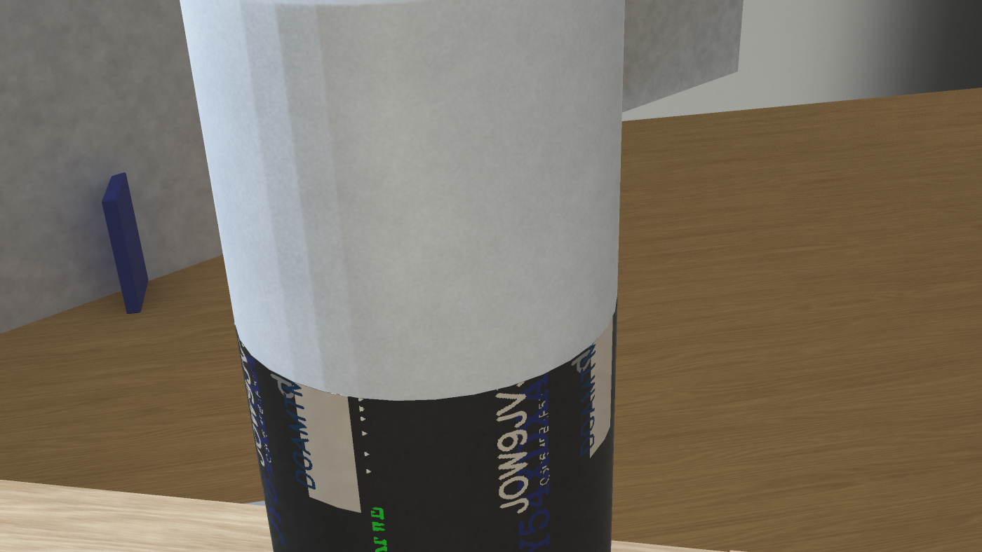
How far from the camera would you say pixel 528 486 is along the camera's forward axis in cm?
22.3

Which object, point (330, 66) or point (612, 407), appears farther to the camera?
point (612, 407)

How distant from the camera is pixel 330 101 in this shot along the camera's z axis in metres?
0.178

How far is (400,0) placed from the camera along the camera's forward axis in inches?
6.67

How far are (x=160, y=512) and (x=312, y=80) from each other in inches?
11.31

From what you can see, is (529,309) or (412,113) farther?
(529,309)

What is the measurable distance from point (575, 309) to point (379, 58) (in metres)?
0.068

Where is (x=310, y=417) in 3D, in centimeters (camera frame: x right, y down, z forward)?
(-3.7, 2.9, 21.5)

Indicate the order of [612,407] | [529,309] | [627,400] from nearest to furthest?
[529,309]
[612,407]
[627,400]

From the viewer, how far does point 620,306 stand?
134.04 inches

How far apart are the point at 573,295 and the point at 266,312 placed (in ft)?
0.201

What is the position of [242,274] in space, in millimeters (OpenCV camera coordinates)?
(-50, 0, 212)

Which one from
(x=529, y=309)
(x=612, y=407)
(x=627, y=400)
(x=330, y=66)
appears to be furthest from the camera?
(x=627, y=400)

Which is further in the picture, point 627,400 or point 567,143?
point 627,400

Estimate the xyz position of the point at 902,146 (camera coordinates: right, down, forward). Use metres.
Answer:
(1.790, -0.566, 4.568)

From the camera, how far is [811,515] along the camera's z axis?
2490 mm

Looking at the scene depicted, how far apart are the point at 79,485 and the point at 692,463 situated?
156.7 cm

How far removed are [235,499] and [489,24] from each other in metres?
2.588

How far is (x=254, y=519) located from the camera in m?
0.410

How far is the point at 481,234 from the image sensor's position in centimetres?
19.1

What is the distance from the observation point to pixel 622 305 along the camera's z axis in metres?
3.412

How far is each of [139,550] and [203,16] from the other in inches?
10.65

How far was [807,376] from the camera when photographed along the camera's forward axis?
9.875ft
